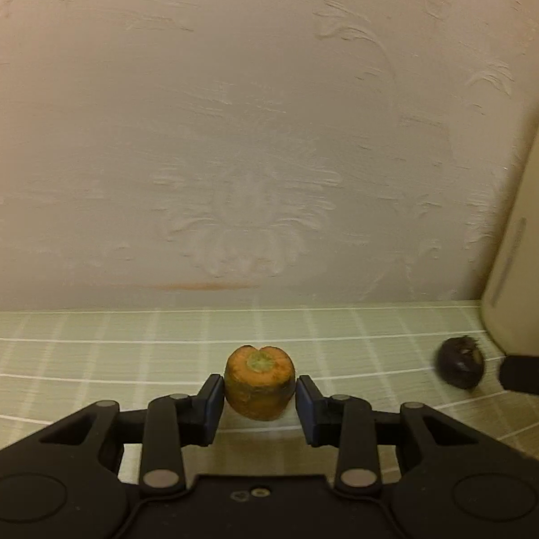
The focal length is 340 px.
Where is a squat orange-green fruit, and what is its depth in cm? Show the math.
Location: (258, 376)
Endpoints: (257, 420), (261, 348)
Apparent size = sqrt((261 - 257)^2 + (420 - 348)^2) = 72 px
Actual size ≈ 3.2 cm
Distance = focal length * actual size / apparent size = 340 * 3.2 / 72 = 15.1 cm
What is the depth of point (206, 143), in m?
0.201
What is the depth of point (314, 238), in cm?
24.8
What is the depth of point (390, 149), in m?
0.215
